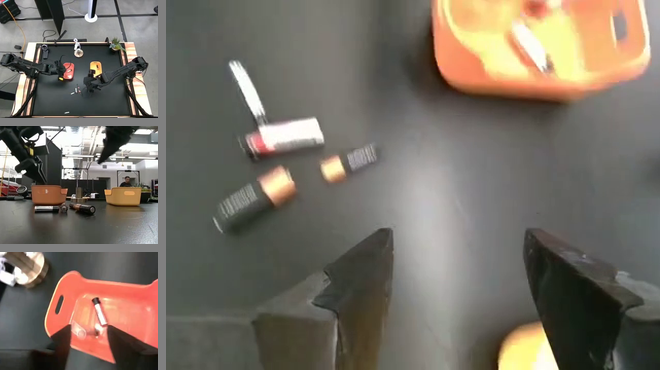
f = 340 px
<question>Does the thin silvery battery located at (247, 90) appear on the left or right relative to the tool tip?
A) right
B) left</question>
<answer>B) left</answer>
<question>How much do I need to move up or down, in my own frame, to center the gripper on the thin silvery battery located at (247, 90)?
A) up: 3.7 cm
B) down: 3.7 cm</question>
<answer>A) up: 3.7 cm</answer>
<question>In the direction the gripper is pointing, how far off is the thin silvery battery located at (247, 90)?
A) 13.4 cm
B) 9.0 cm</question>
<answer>A) 13.4 cm</answer>
